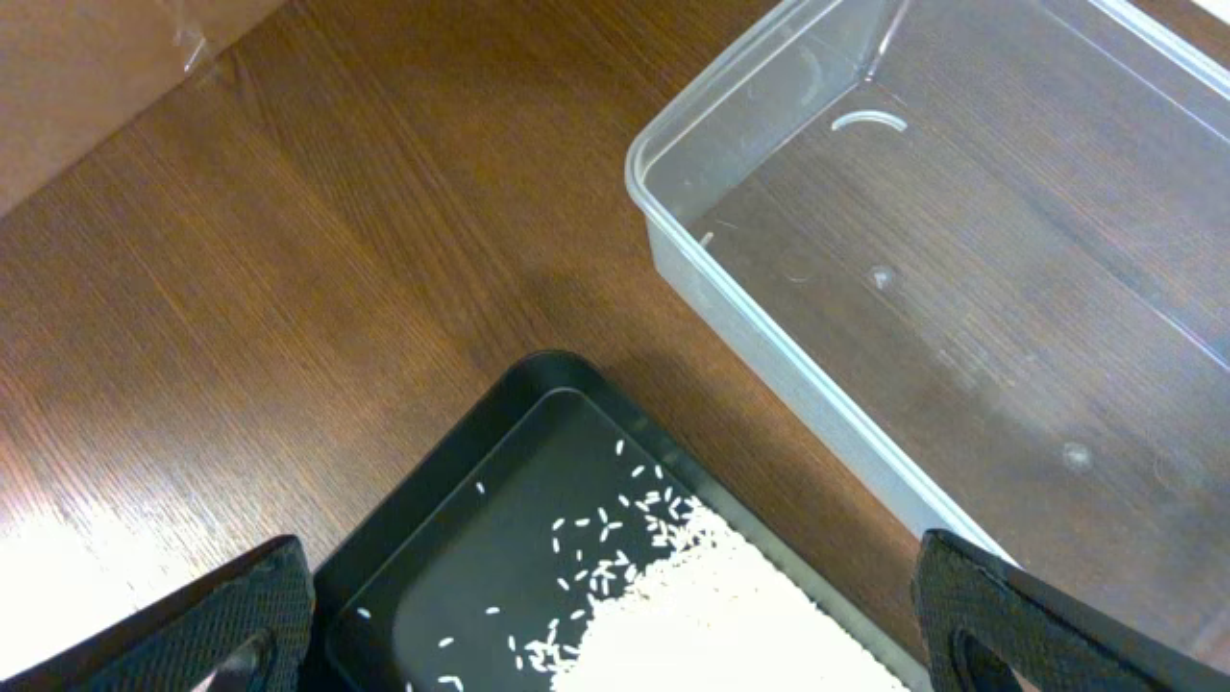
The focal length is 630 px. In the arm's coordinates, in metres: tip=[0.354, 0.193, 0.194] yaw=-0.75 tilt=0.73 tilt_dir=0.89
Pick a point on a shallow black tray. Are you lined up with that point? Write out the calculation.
Shallow black tray: pixel (446, 556)
Going straight down, the gripper lands at: (639, 535)
Error right in the picture ≈ -0.089 m
Error up in the picture ≈ -0.010 m
Picture right, in the arm's axes = (cos(yaw), sin(yaw)) = (cos(-0.75), sin(-0.75)) = (0.732, -0.682)
Picture up, in the arm's axes = (-sin(yaw), cos(yaw)) = (0.682, 0.732)
Move = error right × picture right + error up × picture up = -0.089 × (0.732, -0.682) + (-0.010) × (0.682, 0.732) = (-0.072, 0.053) m
New position = tip + move = (0.354, 0.193) + (-0.072, 0.053) = (0.282, 0.246) m
Length of the move = √((-0.072)² + 0.053²) = 0.089 m
Lined up (within 0.02 m)? 0.089 ≥ 0.02, so no
